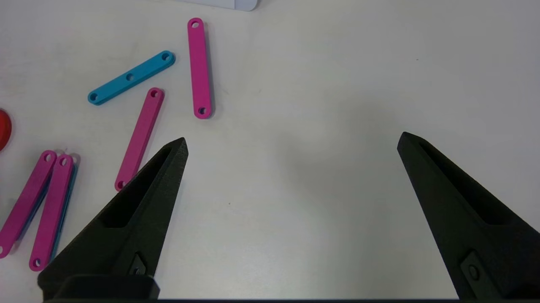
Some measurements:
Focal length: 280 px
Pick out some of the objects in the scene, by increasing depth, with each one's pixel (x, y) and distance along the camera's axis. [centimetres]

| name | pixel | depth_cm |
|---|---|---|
| pink plastic bar | [44, 244] | 30.0 |
| pink plastic bar | [23, 208] | 31.1 |
| pink plastic bar | [130, 166] | 31.2 |
| pink plastic bar | [201, 91] | 31.4 |
| red round object | [5, 123] | 34.1 |

